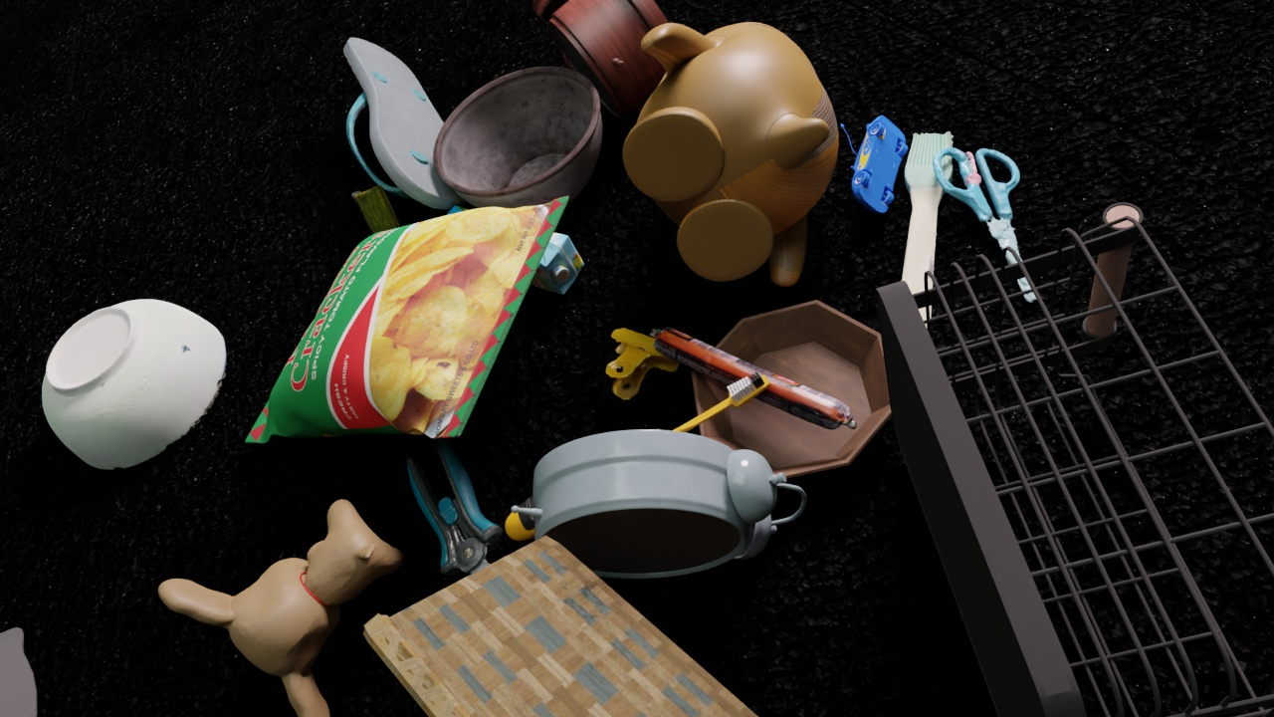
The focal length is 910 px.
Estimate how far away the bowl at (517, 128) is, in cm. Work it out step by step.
Opposite edges: (436, 136), (602, 136)
Physical size across the line of sight ≈ 13.9 cm
Apparent size = 602 - 436 = 166 px
Depth = focal length × physical size / apparent size = 910 × 13.9 / 166 = 76.2 cm
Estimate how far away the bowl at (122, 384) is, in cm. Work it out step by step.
Opposite edges: (42, 384), (221, 384)
Physical size across the line of sight ≈ 15.0 cm
Apparent size = 221 - 42 = 179 px
Depth = focal length × physical size / apparent size = 910 × 15.0 / 179 = 76.3 cm
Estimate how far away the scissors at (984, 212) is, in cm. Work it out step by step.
Opposite edges: (932, 157), (1036, 296)
Physical size across the line of sight ≈ 11.7 cm
Apparent size = √((1036 - 932)² + (296 - 157)²) = 174 px
Depth = focal length × physical size / apparent size = 910 × 11.7 / 174 = 61.2 cm
